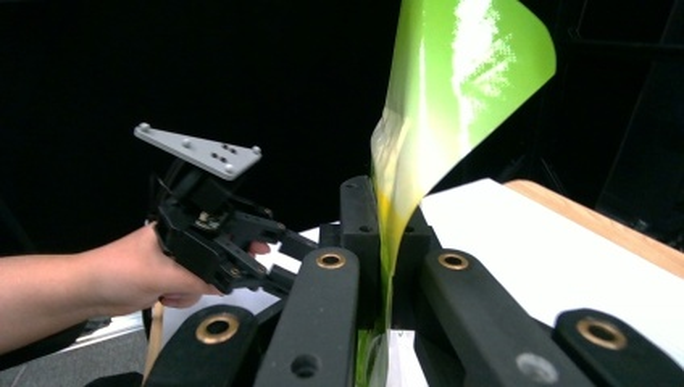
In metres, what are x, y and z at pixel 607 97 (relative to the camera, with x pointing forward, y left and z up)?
(1.184, -0.905, 0.326)

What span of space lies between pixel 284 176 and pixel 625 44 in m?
1.149

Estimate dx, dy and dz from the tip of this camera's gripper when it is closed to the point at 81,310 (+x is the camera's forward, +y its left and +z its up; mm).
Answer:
(172, 221, -89)

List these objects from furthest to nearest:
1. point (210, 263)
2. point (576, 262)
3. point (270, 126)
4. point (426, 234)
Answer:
point (270, 126) → point (576, 262) → point (210, 263) → point (426, 234)

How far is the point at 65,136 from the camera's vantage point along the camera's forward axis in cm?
79.7

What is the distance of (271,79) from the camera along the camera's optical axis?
918 mm

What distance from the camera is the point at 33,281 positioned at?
276 millimetres

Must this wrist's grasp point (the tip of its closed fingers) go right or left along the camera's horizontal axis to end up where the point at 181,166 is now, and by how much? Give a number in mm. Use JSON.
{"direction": "left", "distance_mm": 127}

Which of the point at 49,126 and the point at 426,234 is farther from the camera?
the point at 49,126

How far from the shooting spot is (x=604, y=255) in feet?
1.296

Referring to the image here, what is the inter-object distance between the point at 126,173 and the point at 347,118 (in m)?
0.611

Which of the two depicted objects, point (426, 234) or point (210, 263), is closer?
point (426, 234)

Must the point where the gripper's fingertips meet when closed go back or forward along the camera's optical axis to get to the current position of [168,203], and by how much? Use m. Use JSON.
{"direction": "forward", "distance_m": 0.156}

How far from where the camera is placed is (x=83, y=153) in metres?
0.826

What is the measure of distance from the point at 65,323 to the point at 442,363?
345 millimetres

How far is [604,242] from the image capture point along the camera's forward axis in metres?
0.416

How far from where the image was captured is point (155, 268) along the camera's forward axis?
273 mm

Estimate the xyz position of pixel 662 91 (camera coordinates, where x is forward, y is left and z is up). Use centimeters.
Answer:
(108.6, -99.9, 31.8)

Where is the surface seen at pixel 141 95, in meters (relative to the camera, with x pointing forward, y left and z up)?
(0.820, 0.471, 0.229)

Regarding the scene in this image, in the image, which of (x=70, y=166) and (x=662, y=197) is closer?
(x=70, y=166)

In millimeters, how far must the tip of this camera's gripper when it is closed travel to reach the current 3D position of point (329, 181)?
1005

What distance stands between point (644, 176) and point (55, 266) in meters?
1.591

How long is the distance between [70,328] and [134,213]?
70.0 centimetres

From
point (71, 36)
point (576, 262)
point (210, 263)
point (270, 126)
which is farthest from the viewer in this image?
point (270, 126)

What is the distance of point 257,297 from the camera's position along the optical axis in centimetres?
39.6

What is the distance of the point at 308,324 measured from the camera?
0.181ft

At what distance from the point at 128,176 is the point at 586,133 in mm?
1503
